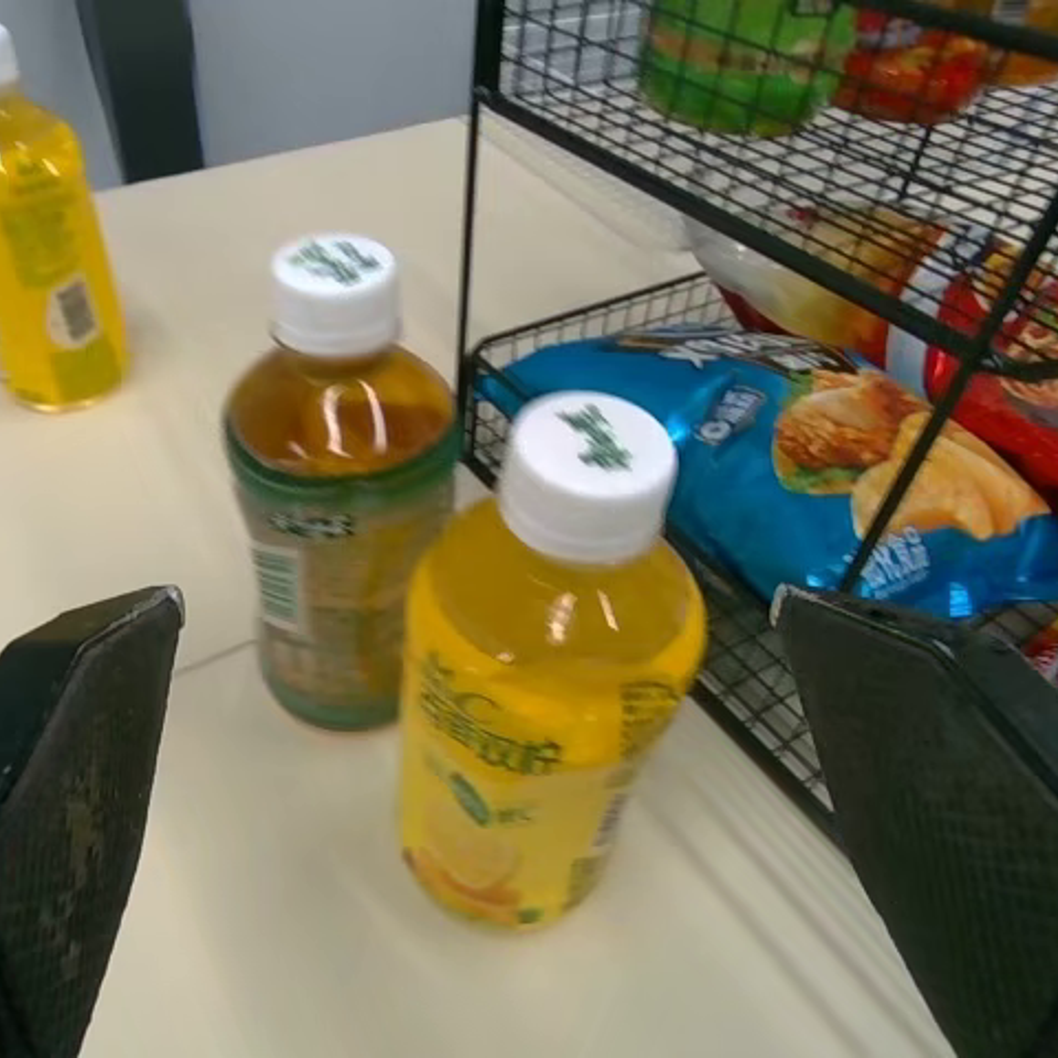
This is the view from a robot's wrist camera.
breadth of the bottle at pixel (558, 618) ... 0.06 m
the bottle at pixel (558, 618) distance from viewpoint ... 0.16 m
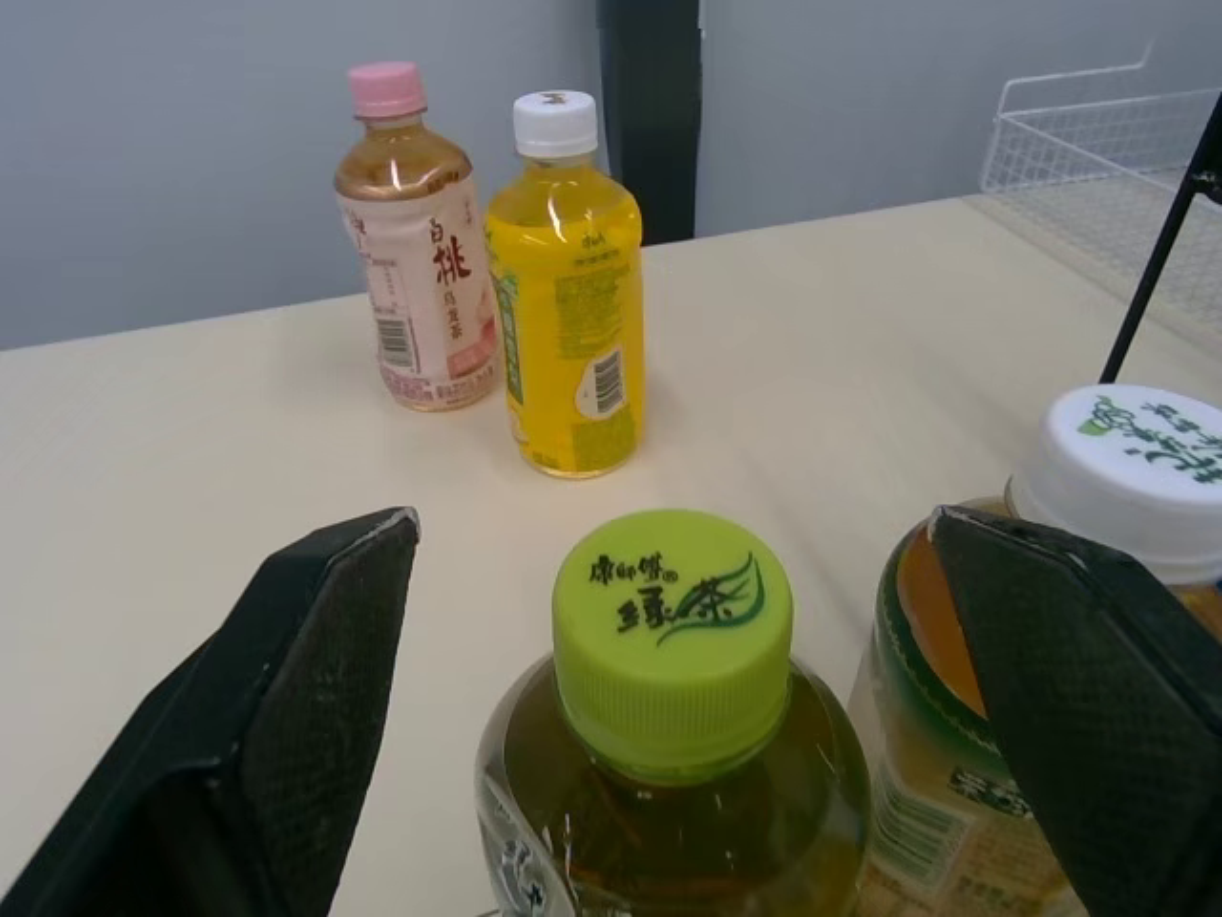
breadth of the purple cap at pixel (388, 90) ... 0.03 m
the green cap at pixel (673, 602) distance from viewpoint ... 0.09 m
